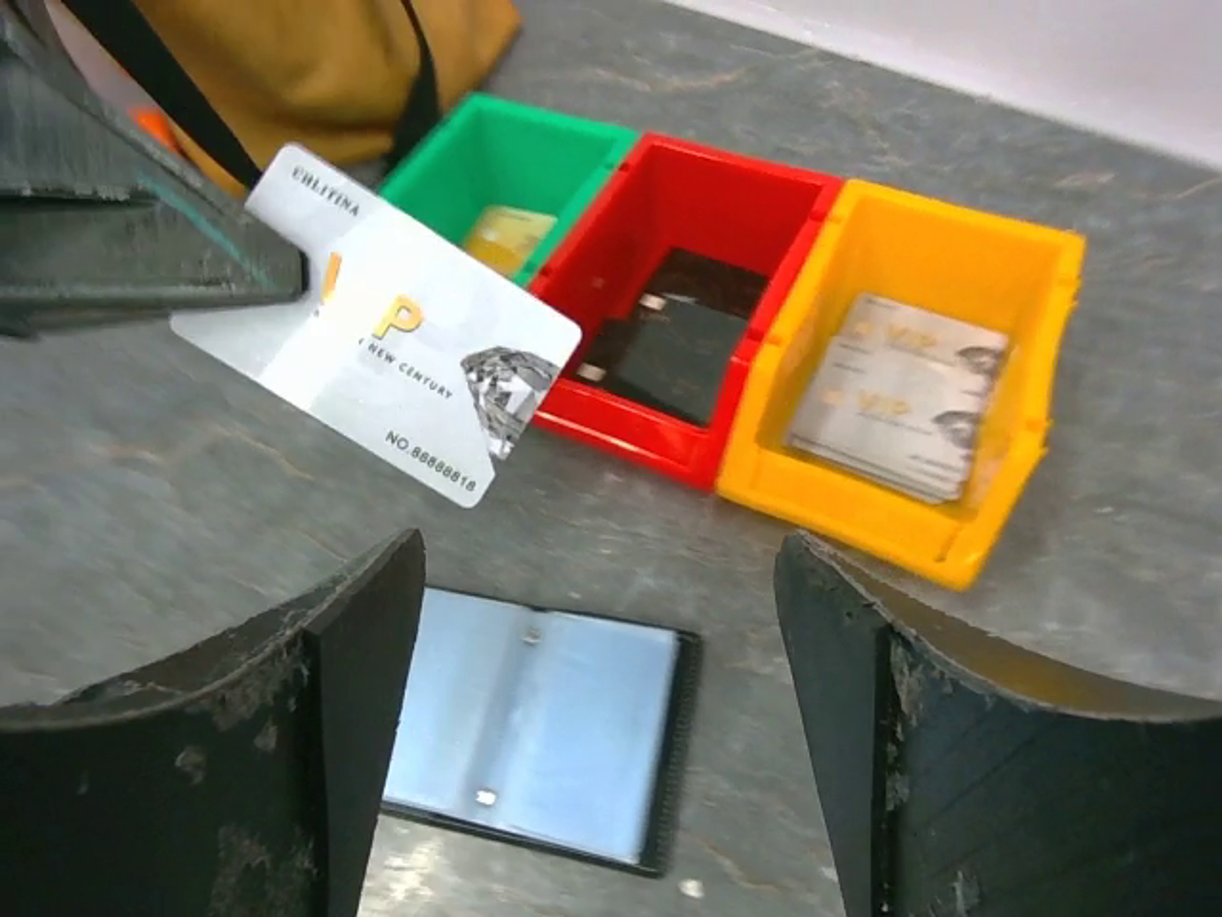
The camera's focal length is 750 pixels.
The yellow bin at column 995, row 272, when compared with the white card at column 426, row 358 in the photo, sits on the right.
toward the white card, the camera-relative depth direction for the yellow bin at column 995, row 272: closer
